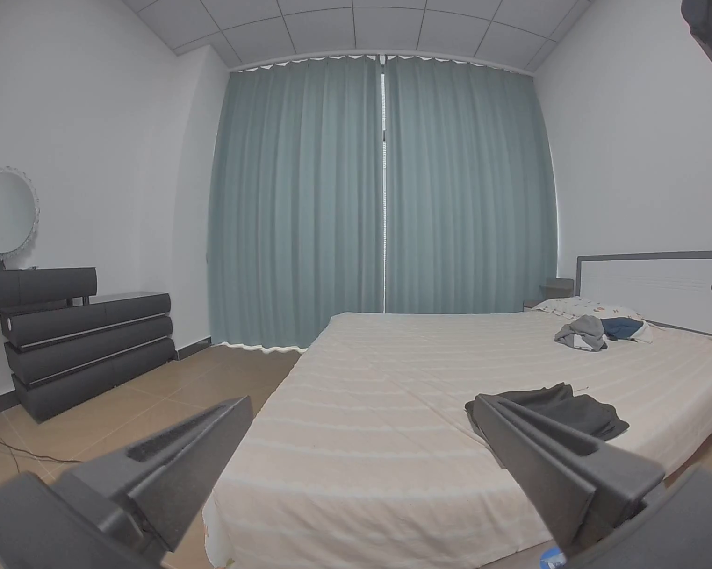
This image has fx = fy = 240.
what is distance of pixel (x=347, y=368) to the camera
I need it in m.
0.745 m
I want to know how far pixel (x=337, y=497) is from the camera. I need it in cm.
27.9 cm
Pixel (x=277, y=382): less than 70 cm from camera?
No
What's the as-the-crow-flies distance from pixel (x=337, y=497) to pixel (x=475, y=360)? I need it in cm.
66.5 cm
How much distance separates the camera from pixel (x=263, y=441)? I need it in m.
0.377 m
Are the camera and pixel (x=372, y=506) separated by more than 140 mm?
Yes
